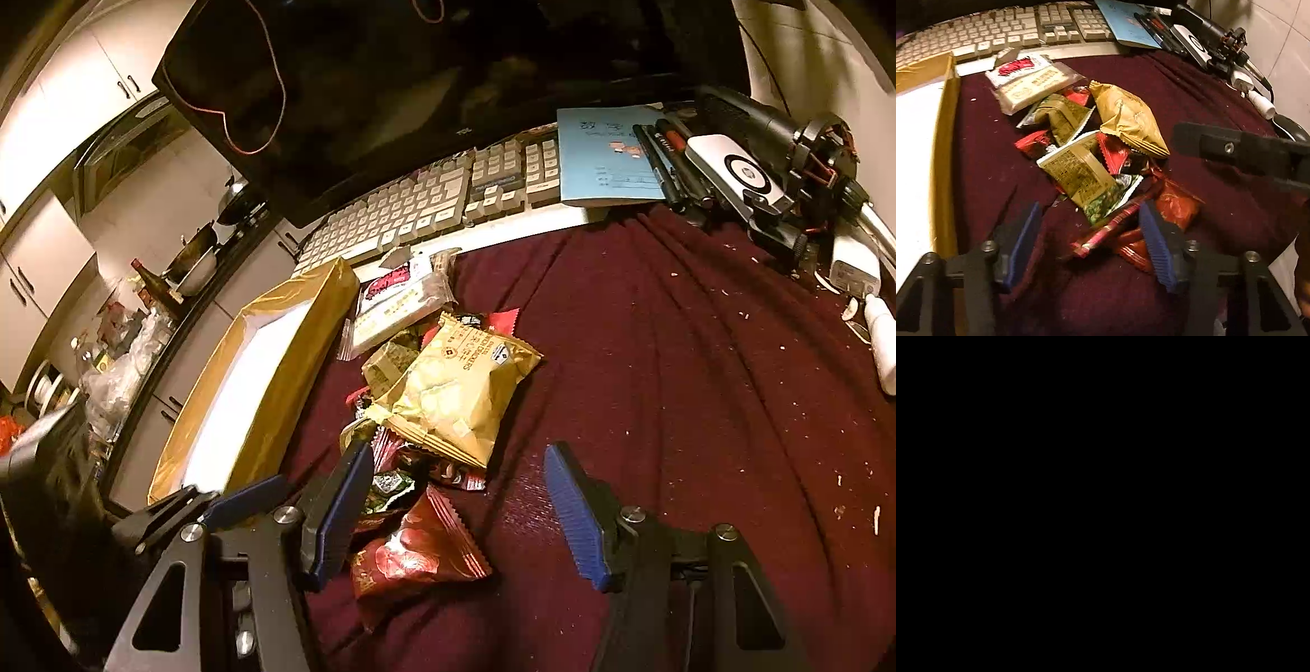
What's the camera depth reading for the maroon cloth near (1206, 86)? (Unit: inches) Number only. 10.8
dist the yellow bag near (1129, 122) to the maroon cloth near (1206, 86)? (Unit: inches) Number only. 7.5
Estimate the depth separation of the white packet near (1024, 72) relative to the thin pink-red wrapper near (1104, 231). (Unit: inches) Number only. 2.9
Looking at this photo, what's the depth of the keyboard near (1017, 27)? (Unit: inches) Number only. 10.9
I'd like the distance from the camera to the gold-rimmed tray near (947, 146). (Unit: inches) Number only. 5.8
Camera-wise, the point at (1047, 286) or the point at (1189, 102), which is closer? point at (1047, 286)
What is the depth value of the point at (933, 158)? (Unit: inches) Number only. 4.5
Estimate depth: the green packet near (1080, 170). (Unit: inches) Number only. 5.9
